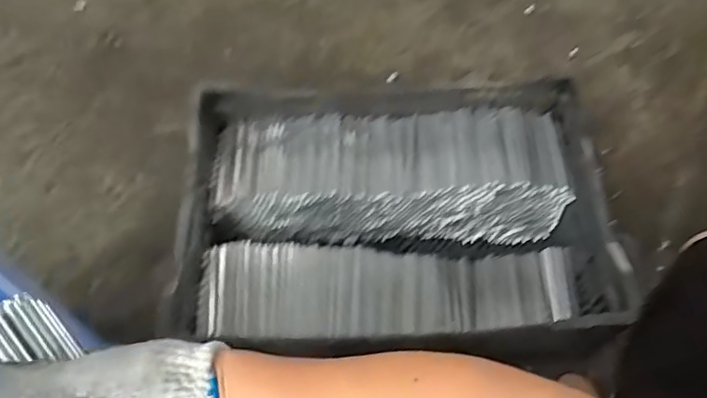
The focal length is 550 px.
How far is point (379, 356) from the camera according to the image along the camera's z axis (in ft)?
0.97

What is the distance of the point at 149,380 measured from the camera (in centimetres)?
33.0

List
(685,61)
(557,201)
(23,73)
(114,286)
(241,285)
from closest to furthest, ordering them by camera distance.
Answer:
(241,285)
(557,201)
(114,286)
(685,61)
(23,73)

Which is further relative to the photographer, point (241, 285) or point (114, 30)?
point (114, 30)

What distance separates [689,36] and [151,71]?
45.41 inches

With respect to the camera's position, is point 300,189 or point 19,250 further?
point 19,250

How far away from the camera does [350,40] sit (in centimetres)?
120.7

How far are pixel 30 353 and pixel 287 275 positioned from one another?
0.44m

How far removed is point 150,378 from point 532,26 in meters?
1.16

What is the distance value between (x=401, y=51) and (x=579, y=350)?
2.376 feet

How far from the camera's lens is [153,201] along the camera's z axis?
1.02m

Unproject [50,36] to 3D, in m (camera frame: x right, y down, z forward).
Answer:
(-0.662, -0.354, 1.277)

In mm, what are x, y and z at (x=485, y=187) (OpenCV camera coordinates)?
(206, -17, 832)

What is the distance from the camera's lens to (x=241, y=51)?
4.008 feet

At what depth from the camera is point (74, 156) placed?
1.11 meters

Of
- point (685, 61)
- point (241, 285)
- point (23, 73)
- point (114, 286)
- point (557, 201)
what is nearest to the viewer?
point (241, 285)

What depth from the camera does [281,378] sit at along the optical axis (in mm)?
317

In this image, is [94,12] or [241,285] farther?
[94,12]

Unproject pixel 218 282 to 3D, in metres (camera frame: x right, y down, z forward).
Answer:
(-0.187, 0.117, 0.775)

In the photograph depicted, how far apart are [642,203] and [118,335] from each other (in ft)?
3.14

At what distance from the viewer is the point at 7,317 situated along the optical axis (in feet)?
1.20

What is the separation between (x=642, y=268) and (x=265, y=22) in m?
0.94

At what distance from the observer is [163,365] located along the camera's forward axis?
13.35 inches
